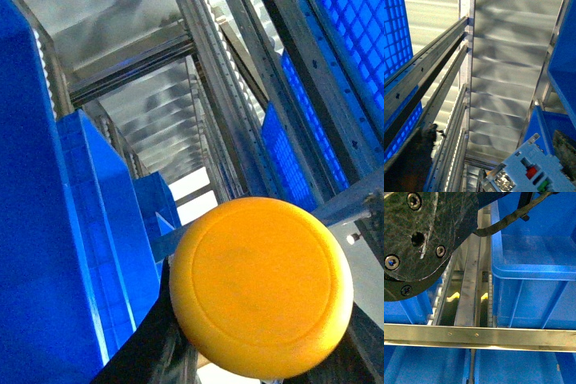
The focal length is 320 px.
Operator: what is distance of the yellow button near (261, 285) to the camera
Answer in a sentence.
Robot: The camera is 6.3 centimeters from the yellow button near (261, 285).
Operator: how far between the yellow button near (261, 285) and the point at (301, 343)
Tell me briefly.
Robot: Roughly 1.3 centimeters in a straight line.
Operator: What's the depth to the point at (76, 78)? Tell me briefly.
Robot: 120.0 centimeters, roughly.
